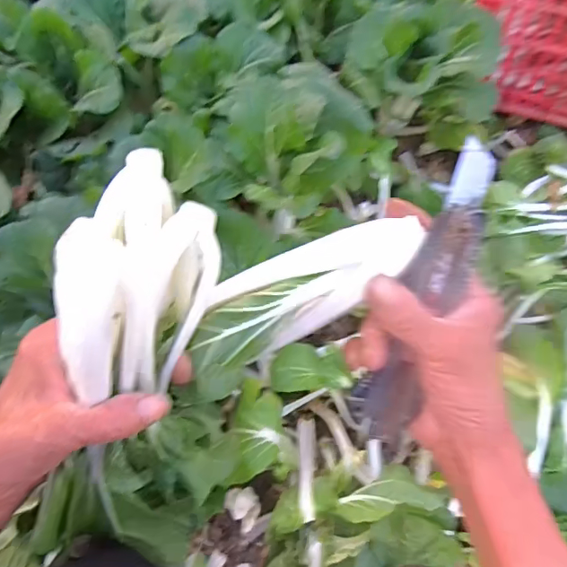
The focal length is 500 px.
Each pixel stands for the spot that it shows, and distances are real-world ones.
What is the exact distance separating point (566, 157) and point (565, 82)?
0.452ft

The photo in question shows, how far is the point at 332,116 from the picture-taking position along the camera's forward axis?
2.291 ft

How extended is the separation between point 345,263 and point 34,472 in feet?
0.640

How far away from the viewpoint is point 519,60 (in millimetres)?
924

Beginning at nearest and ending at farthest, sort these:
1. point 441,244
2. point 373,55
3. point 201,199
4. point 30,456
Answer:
1. point 30,456
2. point 441,244
3. point 201,199
4. point 373,55

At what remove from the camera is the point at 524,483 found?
0.843 ft

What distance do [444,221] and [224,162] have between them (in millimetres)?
410

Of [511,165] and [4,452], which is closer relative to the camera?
[4,452]

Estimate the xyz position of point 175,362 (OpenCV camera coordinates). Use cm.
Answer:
(-6.0, 4.4, 27.9)

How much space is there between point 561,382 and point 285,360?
1.261 ft

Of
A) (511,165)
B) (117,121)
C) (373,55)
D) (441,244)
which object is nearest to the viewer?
(441,244)

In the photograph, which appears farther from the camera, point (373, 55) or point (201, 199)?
point (373, 55)

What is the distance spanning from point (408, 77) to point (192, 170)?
1.380ft

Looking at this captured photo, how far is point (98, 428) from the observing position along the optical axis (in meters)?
0.239

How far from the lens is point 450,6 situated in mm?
791

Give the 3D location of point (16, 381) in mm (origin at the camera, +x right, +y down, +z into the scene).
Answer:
(-135, 50, 256)

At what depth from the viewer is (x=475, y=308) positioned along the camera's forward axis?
0.911 ft

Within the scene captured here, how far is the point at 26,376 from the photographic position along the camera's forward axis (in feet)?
0.835

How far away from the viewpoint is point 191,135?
61.5cm

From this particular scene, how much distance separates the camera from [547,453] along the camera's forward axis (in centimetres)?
65.6

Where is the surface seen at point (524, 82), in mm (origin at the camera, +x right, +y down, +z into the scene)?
(455, -380, 953)

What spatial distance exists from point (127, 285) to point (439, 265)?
0.548 ft

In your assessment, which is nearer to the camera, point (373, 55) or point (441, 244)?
point (441, 244)
